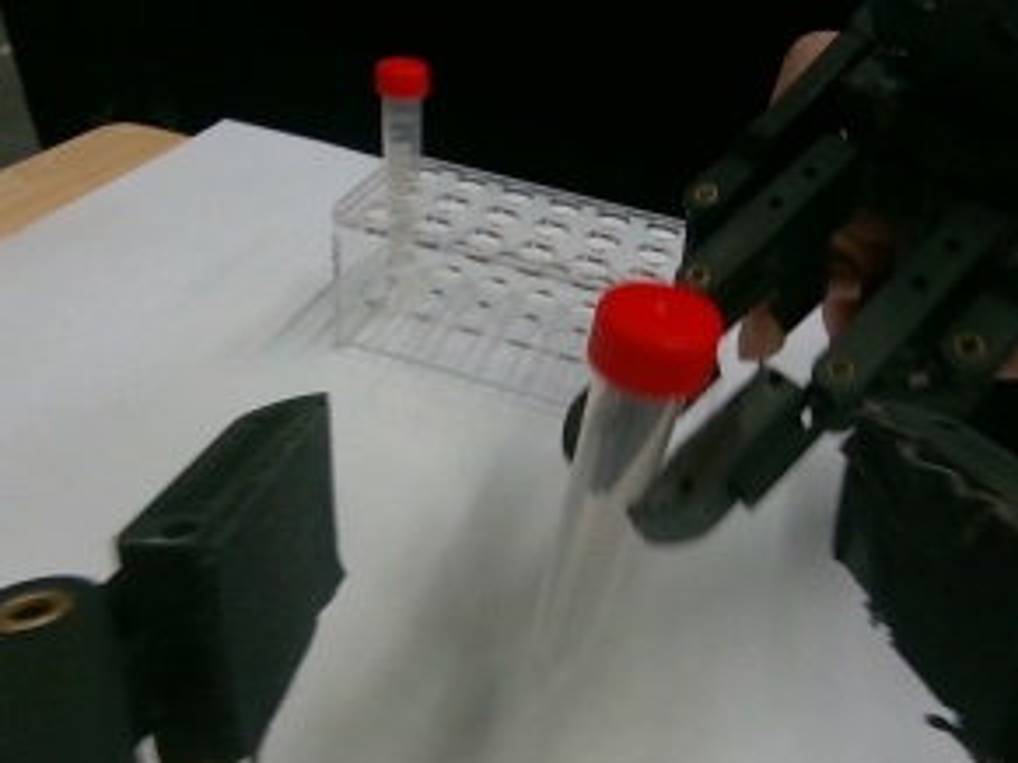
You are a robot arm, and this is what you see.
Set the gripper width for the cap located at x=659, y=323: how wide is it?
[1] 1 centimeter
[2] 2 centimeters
[2]
